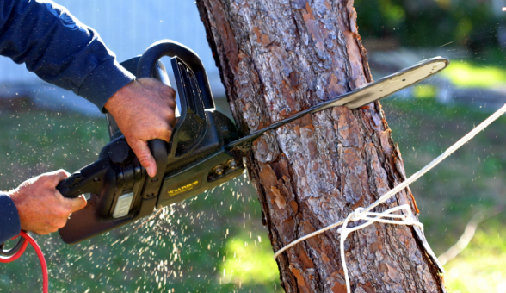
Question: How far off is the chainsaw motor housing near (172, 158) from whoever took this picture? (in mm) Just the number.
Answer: 891

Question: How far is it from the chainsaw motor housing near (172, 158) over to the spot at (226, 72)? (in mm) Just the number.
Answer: 137

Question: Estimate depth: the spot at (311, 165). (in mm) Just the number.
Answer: 815

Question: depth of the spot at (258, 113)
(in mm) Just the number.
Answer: 849

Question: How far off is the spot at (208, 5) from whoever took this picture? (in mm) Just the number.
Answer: 880

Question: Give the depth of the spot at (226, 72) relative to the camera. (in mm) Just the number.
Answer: 881

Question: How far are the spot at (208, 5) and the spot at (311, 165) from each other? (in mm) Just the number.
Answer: 258

